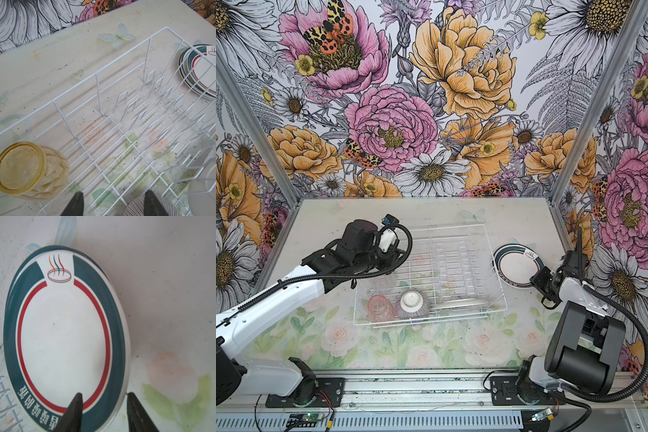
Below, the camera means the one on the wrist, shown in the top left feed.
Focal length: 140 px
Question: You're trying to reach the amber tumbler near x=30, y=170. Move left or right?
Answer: left

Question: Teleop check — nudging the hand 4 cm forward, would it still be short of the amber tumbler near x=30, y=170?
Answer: yes

